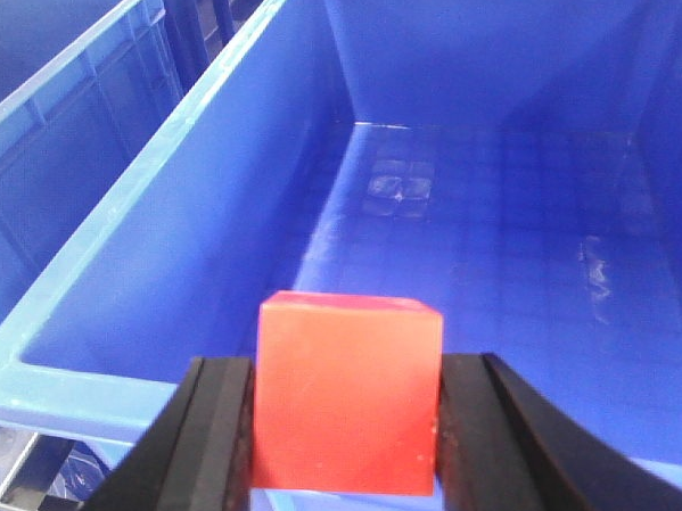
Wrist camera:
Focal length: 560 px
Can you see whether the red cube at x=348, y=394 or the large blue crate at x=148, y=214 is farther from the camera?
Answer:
the large blue crate
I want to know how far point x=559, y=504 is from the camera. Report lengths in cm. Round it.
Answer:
around 7 cm
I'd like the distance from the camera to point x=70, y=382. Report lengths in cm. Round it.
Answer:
around 20 cm
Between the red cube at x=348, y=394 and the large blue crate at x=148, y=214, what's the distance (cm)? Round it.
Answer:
around 21 cm
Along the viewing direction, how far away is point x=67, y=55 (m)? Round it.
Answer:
around 0.39 m
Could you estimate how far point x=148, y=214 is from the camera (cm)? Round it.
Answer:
around 28 cm
